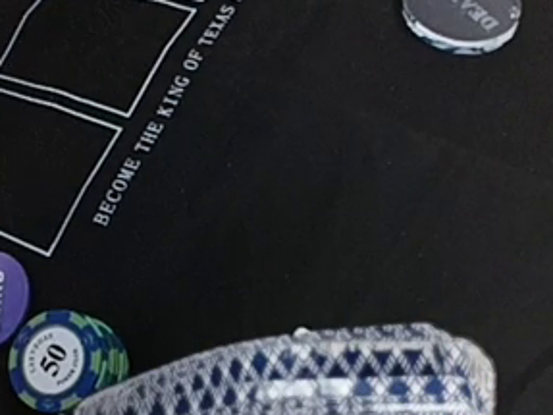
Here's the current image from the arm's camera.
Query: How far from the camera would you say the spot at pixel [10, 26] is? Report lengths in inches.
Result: 13.9 inches.
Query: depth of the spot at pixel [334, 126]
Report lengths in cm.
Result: 29.4 centimeters.
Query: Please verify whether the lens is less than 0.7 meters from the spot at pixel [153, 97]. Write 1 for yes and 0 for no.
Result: 1
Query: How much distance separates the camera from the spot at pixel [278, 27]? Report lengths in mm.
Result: 323 millimeters.
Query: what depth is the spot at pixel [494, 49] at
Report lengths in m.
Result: 0.302 meters.
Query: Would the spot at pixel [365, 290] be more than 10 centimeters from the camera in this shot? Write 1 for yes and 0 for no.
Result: 1
